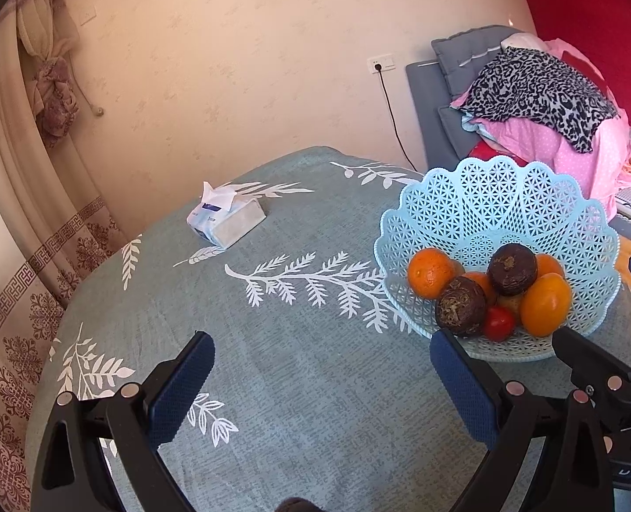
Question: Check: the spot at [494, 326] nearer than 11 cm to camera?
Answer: No.

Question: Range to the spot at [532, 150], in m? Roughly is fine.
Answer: Around 0.85 m.

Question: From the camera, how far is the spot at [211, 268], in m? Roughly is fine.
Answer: Around 0.37 m.

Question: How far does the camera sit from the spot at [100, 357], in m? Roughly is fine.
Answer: Around 0.29 m.

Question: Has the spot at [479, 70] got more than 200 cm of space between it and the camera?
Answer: No.

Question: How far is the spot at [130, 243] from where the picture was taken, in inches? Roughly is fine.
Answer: Around 21 in.

